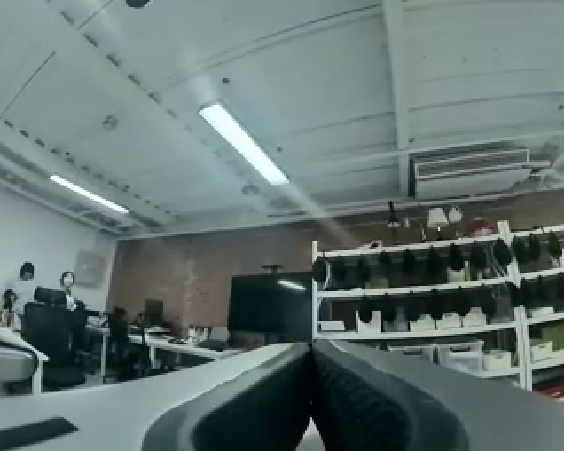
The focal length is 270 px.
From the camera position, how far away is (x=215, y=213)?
468.1 centimetres

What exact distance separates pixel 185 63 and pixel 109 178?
2.653 m

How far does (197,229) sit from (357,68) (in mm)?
3819

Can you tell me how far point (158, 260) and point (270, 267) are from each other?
2575 mm

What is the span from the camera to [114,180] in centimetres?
373.2

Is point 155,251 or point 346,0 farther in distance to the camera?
point 155,251

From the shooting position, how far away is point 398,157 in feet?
9.262

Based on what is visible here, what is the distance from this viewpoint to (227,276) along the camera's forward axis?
13.805 ft

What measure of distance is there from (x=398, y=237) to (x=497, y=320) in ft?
4.436

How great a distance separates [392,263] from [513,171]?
174.1 cm

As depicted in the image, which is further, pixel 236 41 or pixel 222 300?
pixel 222 300

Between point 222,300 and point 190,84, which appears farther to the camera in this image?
point 222,300

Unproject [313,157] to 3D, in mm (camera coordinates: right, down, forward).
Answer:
(347, -782, 2995)

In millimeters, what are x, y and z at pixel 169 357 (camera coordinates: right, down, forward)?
(-1774, 2053, 3900)

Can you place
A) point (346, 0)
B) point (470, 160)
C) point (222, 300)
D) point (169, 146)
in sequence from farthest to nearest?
1. point (222, 300)
2. point (169, 146)
3. point (470, 160)
4. point (346, 0)

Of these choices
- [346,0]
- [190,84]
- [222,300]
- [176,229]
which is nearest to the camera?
[346,0]

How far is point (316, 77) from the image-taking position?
6.300ft

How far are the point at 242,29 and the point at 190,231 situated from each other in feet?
12.443

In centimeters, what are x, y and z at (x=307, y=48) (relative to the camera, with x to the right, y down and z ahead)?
(15.9, -124.8, 167.6)

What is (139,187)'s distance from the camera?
12.906 ft

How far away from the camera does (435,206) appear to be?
3.150m

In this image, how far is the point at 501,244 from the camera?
2.121 metres

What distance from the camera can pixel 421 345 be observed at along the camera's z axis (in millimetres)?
2337
